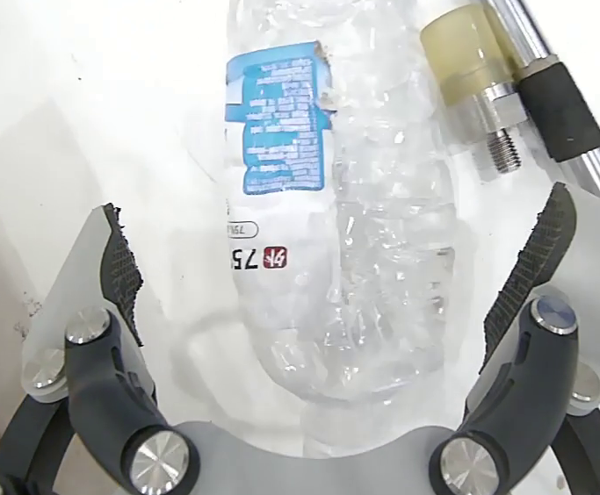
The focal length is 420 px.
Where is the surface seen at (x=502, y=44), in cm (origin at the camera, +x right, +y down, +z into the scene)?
(7.2, -7.2, 13.6)

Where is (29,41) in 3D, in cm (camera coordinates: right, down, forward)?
(-14.0, -10.4, 20.9)

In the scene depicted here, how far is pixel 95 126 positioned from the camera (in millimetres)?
204

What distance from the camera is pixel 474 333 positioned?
167 millimetres

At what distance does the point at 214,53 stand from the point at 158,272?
10.3 centimetres

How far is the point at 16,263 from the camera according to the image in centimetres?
22.9

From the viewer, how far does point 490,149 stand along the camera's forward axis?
14.4cm

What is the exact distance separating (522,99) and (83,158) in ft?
0.653

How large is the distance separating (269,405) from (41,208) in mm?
148

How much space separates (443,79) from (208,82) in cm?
10.3

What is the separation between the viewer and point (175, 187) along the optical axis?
7.69 inches

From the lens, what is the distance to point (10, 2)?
210 millimetres

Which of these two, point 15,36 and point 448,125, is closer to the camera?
point 448,125

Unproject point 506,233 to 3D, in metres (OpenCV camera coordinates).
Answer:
(0.079, -0.004, 0.157)

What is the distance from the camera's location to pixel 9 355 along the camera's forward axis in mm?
239

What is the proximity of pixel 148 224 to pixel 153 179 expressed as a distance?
21 millimetres

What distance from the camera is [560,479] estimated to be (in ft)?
0.546

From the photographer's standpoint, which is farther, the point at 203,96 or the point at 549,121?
the point at 203,96

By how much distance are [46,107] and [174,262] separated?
4.09 inches

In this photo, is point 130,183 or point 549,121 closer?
point 549,121

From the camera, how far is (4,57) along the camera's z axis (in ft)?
0.703
